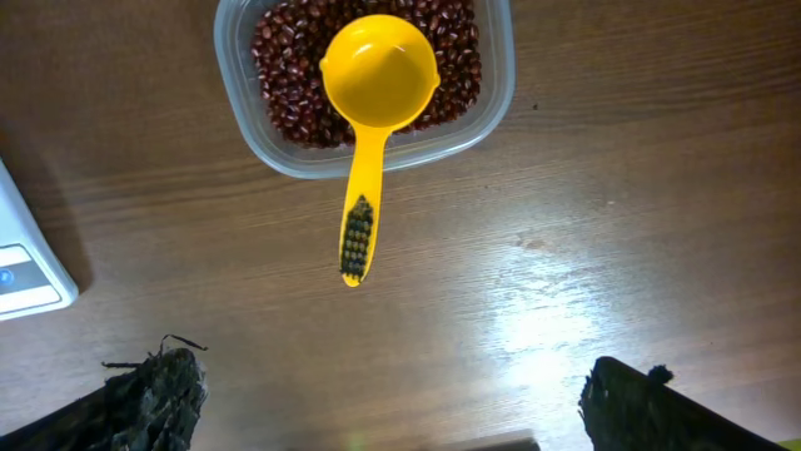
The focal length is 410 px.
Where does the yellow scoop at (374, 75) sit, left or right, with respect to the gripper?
It's left for the yellow scoop at (374, 75).

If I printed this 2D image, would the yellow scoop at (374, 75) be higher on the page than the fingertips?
Yes.

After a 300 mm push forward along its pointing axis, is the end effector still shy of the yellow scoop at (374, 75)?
no

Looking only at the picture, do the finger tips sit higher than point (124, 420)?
Yes.

